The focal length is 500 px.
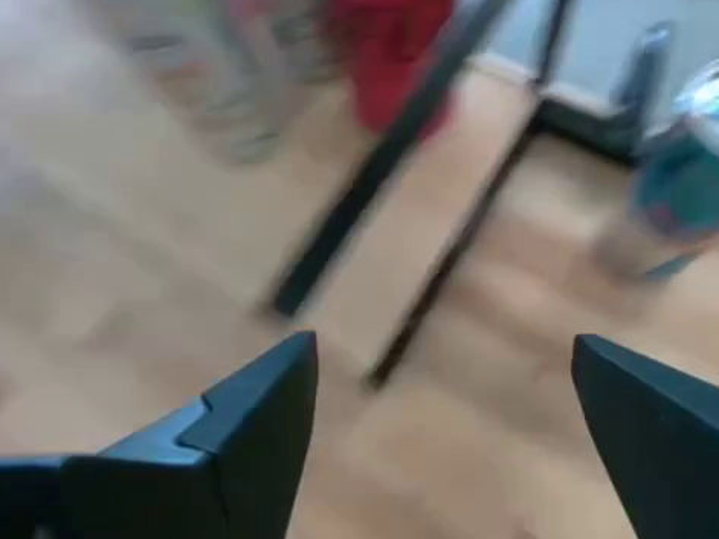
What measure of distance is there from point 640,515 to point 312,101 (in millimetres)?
288

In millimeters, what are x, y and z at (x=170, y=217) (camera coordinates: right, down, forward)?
(-111, -31, 305)

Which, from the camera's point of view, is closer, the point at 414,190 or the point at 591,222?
the point at 414,190

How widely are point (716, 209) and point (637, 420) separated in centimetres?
16.4

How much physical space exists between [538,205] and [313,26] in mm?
173

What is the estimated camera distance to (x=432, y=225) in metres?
0.273

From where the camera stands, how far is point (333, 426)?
0.290 metres

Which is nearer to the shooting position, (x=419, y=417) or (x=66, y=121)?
(x=419, y=417)

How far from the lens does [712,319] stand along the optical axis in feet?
0.890

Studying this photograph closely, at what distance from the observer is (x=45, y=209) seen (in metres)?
0.379

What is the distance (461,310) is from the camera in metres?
0.300

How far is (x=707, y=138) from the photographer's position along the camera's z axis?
6.81 inches

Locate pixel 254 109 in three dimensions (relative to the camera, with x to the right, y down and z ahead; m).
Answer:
(-0.055, -0.085, 0.268)

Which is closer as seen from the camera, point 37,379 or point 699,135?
point 699,135

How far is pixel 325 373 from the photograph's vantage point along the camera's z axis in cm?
30.1

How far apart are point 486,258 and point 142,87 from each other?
254 mm

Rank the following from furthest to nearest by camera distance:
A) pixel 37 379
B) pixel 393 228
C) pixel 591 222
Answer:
pixel 37 379 → pixel 591 222 → pixel 393 228

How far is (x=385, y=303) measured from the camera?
10.35 inches

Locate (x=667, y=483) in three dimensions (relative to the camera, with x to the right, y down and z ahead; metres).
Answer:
(0.046, 0.032, 0.069)

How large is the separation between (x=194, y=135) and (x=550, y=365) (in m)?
0.260

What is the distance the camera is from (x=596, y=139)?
0.313m

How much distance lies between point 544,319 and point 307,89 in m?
0.202

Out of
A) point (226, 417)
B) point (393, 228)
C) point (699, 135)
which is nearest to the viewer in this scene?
point (226, 417)
